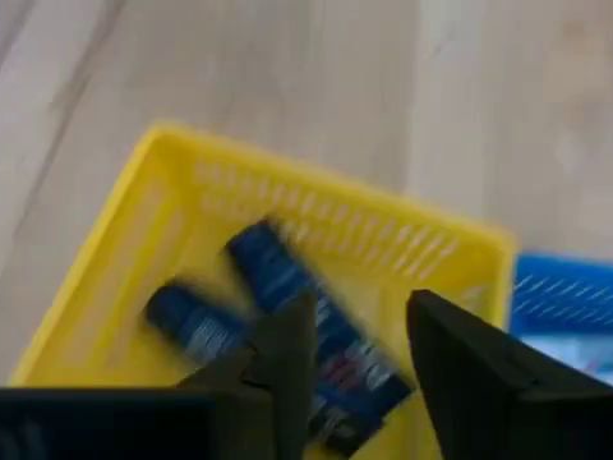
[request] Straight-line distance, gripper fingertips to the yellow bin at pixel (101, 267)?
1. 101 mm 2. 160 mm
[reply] 1
